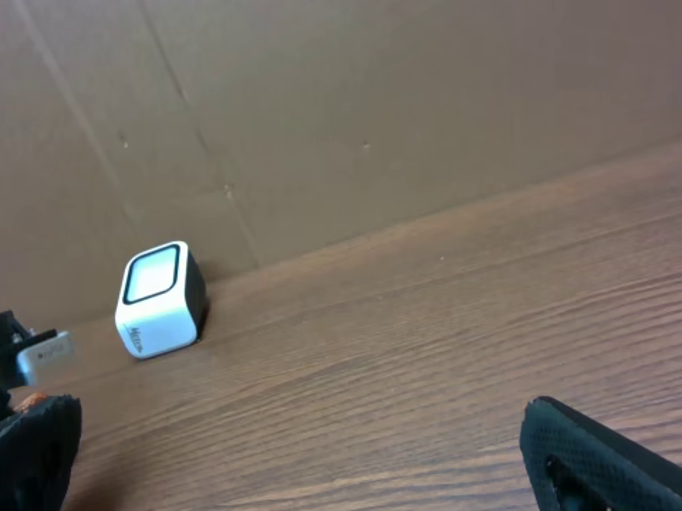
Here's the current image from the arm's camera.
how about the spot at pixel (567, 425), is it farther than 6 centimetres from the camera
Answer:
yes
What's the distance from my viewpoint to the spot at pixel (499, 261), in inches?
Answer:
19
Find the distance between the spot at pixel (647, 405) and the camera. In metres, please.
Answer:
0.30
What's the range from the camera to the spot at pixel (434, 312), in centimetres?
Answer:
44
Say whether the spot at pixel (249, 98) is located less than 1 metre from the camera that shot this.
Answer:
yes
